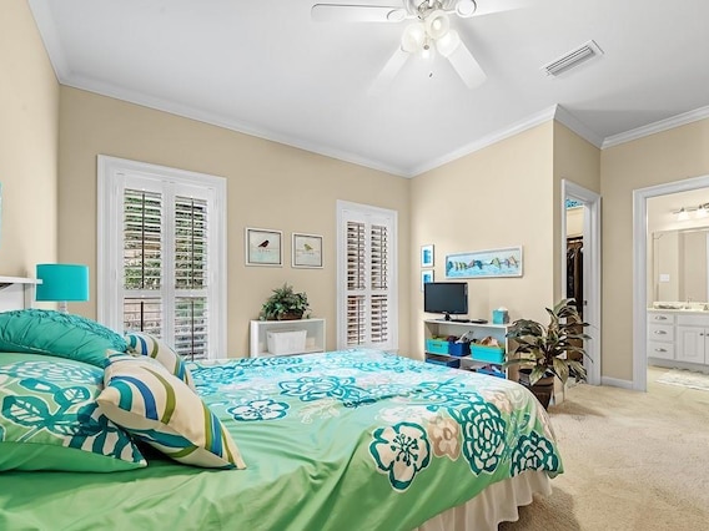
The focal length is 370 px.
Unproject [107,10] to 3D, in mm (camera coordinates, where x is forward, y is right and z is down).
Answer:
(2375, -1529, -1588)

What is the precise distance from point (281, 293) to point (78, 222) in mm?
1803

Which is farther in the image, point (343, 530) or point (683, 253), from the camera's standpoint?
point (683, 253)

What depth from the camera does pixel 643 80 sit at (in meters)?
2.93

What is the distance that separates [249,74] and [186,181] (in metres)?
1.18

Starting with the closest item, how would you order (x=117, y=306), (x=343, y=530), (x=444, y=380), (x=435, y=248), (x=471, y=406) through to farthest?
(x=343, y=530)
(x=471, y=406)
(x=444, y=380)
(x=117, y=306)
(x=435, y=248)

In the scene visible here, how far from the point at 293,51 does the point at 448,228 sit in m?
2.76

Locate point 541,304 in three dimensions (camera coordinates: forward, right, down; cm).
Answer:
(358, 184, 39)

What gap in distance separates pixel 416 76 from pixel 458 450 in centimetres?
277

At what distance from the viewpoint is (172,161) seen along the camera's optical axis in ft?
11.5

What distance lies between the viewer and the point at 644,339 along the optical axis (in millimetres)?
3757

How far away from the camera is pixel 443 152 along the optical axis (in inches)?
182

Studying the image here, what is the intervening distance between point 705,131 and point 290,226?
4.21m

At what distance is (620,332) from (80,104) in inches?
220

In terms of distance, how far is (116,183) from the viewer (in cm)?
326

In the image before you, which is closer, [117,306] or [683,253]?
[117,306]

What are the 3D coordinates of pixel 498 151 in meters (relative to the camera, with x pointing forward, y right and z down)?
(4.05, 1.61, -1.27)

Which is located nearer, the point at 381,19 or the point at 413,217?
the point at 381,19

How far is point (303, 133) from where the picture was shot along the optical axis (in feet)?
13.4

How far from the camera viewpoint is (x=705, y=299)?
16.8 feet

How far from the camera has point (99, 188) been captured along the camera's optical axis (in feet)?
10.4

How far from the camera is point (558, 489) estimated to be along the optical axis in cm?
200

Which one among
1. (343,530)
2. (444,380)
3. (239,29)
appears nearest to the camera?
(343,530)
